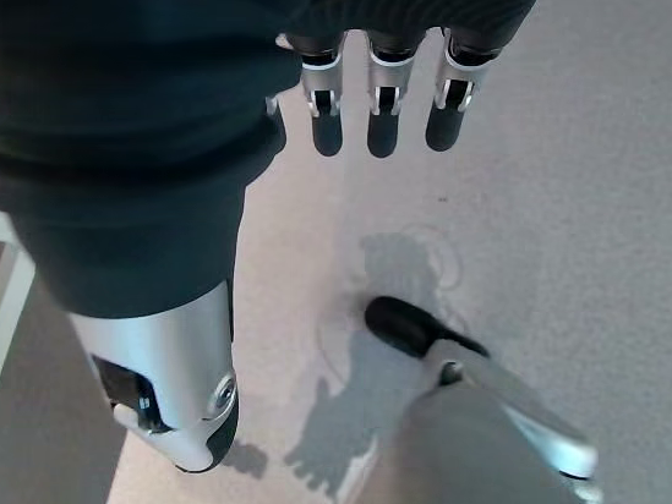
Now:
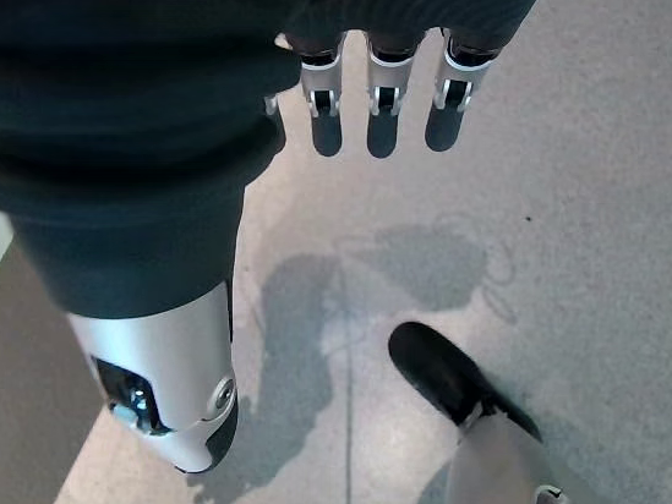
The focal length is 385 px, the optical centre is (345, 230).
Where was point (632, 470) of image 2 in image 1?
[550, 363]
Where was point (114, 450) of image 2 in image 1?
[144, 471]
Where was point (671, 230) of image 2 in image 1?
[541, 187]
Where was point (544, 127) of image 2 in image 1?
hidden
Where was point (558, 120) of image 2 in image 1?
hidden
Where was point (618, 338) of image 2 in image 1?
[522, 272]
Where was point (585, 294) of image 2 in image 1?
[493, 245]
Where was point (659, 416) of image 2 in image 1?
[560, 320]
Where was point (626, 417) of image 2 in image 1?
[538, 327]
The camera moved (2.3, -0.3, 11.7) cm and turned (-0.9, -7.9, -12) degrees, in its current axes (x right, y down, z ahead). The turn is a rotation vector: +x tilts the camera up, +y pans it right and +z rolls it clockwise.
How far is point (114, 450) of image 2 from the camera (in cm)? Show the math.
In image 1: (144, 471)
Lens distortion: small
Corrected for the turn = (144, 471) rotated by (0.9, 7.9, 12) degrees = (168, 409)
Shift in x = 168 - 114 = 54 px
Pixels from centre = 168 - 345 = -177 px
Depth = (focal length * move right - pixels from centre * move ahead) / shift = (385 * 2.3 - (-177) * 11.7) / 54 = (885.5 - (-2070.9)) / 54 = 2956.4 / 54 = 54.7 cm
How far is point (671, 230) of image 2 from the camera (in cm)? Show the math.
In image 1: (541, 187)
Lens distortion: small
Corrected for the turn = (541, 187) rotated by (0.9, 7.9, 12) degrees = (619, 228)
Shift in x = 619 - 671 = -52 px
Pixels from centre = 619 - 345 = 274 px
Depth = (focal length * move right - pixels from centre * move ahead) / shift = (385 * 2.3 - 274 * 11.7) / (-52) = (885.5 - 3205.8) / (-52) = -2320.3 / (-52) = 44.6 cm
